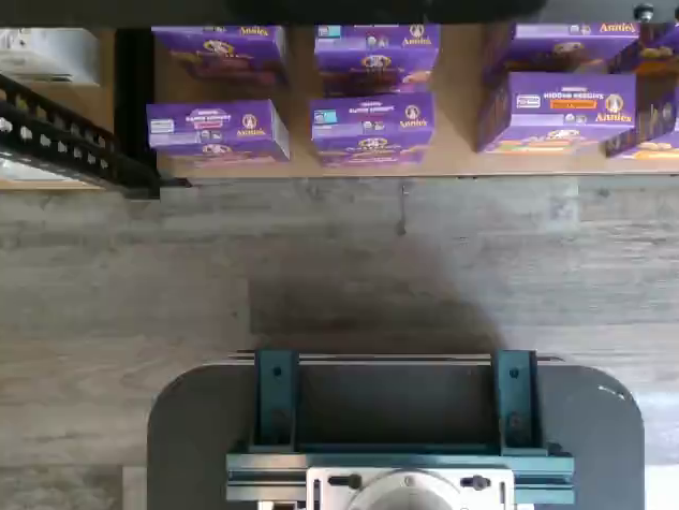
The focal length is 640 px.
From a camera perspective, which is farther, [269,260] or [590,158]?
[269,260]

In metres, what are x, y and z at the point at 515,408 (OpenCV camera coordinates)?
(0.174, 0.151, 0.635)

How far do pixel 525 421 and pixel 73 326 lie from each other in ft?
2.383

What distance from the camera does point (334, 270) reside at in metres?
1.012

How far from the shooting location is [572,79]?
2.361ft

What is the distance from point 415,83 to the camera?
84.3 cm

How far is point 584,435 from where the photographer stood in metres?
0.657

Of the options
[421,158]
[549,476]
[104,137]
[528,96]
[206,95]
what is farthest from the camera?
[206,95]

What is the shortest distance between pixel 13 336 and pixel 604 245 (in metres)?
0.936

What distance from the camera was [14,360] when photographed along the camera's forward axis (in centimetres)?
104.1

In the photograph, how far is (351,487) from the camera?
23.37 inches

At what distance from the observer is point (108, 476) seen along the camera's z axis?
1.031 m

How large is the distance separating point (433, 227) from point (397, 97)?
0.318m

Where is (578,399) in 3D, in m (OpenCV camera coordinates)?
(0.245, 0.148, 0.659)

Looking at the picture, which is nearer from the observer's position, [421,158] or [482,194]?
[421,158]

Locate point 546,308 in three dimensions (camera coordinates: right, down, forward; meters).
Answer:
(0.319, 0.083, 0.993)

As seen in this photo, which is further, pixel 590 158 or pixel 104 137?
pixel 590 158

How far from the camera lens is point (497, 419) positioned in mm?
621

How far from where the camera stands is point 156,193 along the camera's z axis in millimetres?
999

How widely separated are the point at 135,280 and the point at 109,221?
4.01 inches

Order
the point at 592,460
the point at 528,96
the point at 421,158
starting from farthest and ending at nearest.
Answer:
1. the point at 421,158
2. the point at 528,96
3. the point at 592,460

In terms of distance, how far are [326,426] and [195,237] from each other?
461 millimetres

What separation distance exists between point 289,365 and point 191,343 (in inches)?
16.48
